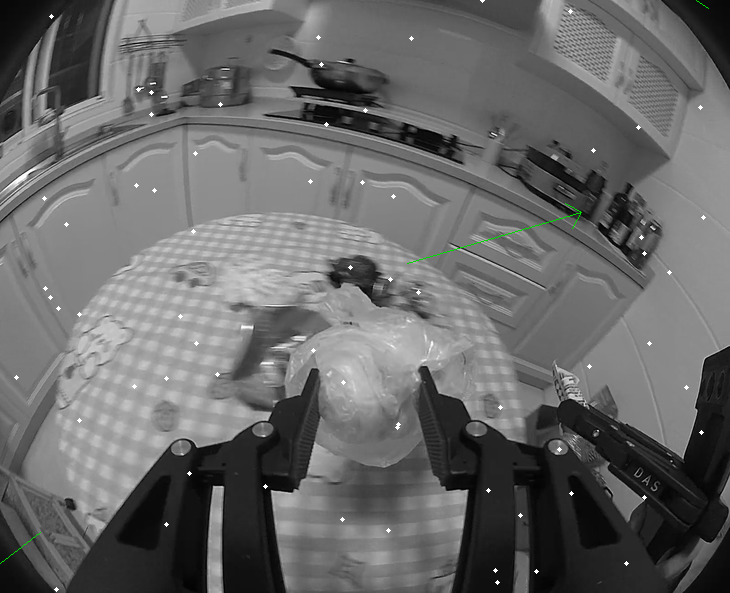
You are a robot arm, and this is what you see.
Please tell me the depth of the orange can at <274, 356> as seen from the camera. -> Approx. 24.0 cm.
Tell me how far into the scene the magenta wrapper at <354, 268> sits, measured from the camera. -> Approx. 32.0 cm.
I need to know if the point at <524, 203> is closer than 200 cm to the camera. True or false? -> True.
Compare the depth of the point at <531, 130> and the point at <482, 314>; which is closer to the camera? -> The point at <482, 314>.
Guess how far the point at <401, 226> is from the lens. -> Approx. 92.2 cm.
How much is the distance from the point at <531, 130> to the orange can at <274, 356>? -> Approx. 140.1 cm.
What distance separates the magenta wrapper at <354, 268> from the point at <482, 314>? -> Approx. 20.4 cm.
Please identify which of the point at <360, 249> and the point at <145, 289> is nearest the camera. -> The point at <145, 289>.
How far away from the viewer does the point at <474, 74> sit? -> Approx. 87.9 cm.
